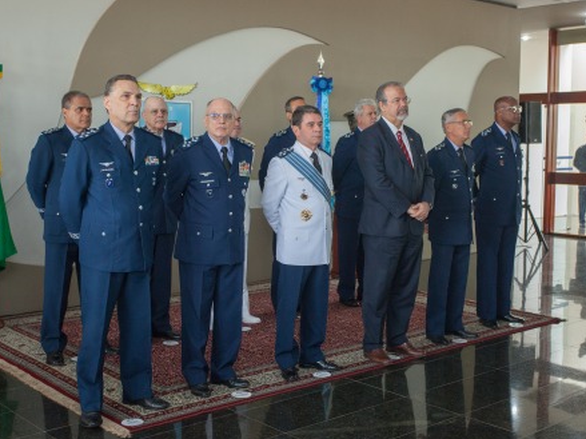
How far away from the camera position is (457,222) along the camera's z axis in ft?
16.4

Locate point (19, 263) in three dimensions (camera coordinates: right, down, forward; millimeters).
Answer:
(-2120, 341, 6022)

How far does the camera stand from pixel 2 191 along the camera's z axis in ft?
18.2

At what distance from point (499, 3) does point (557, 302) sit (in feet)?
15.3

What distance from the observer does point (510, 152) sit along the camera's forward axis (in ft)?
18.2

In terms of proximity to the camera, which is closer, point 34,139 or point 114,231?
point 114,231

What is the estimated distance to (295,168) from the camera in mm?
4226

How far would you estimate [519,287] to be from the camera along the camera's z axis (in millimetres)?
7350

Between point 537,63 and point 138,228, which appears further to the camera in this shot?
point 537,63

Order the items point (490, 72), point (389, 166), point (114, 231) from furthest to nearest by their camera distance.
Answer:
point (490, 72) > point (389, 166) > point (114, 231)

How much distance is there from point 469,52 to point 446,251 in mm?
5114

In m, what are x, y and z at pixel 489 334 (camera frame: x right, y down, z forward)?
(1.38, 0.80, 5.40)

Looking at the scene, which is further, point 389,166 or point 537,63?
point 537,63

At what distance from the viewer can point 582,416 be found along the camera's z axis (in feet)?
12.4

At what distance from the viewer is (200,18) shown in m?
6.88

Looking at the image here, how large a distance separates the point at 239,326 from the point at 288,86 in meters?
3.94

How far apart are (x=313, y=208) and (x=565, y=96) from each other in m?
8.76

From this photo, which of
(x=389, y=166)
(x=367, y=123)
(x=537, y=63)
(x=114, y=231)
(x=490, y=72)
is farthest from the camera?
(x=537, y=63)

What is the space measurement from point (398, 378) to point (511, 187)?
184 cm

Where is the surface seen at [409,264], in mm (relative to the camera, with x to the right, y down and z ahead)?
(706, 276, 4679)

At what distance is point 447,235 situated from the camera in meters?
5.01

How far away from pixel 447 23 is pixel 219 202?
612cm

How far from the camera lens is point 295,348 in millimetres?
4402
